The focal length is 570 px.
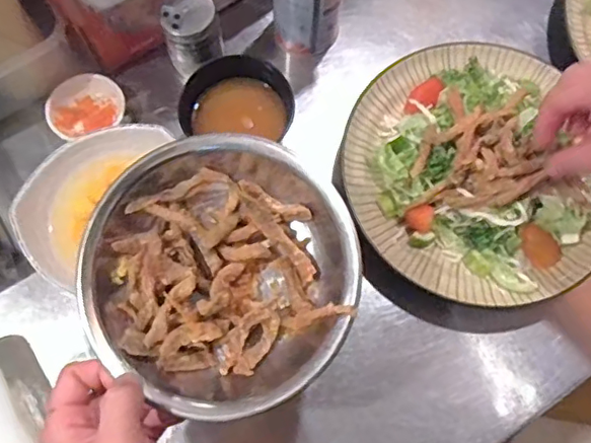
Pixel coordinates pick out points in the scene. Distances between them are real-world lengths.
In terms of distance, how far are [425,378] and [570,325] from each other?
13.3 centimetres

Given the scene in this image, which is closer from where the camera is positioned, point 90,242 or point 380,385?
point 90,242

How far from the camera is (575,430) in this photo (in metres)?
1.23

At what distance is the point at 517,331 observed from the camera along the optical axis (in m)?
0.49

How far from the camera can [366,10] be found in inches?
23.13

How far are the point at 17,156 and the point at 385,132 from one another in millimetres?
341

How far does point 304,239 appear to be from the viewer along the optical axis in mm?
387

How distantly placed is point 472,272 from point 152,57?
36.9 centimetres

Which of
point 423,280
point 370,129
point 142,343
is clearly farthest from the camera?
point 370,129

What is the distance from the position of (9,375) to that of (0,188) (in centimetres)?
18.1

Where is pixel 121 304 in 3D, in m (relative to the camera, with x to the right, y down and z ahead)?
(-0.115, 0.055, 0.373)

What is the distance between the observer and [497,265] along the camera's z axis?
0.48 metres

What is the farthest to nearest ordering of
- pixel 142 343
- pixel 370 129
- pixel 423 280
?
1. pixel 370 129
2. pixel 423 280
3. pixel 142 343

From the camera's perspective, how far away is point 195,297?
378 millimetres

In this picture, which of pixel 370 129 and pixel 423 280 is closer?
pixel 423 280

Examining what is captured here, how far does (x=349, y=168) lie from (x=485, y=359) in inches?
7.84

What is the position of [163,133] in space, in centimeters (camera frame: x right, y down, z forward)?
(-11.3, -7.5, 48.5)

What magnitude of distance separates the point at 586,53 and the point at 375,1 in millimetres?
208

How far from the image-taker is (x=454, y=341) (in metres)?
0.49

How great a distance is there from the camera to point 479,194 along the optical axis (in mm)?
472

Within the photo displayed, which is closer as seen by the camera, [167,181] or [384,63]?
[167,181]

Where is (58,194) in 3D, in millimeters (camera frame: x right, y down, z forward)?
(-204, -24, 487)

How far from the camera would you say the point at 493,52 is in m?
0.54
